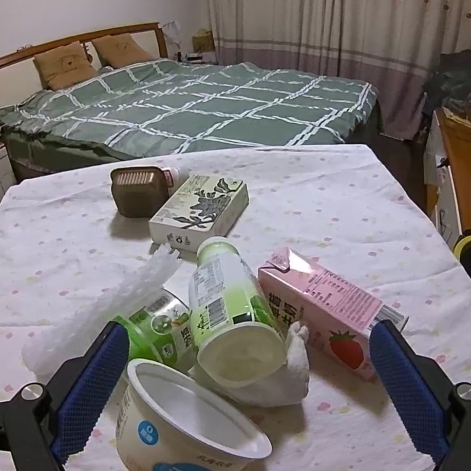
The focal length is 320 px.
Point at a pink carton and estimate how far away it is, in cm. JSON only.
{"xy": [340, 314], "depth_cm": 21.6}
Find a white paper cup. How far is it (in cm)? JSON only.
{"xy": [181, 439], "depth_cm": 12.2}
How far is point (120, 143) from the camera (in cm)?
110.1
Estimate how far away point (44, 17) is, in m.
1.578
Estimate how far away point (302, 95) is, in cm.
159.7
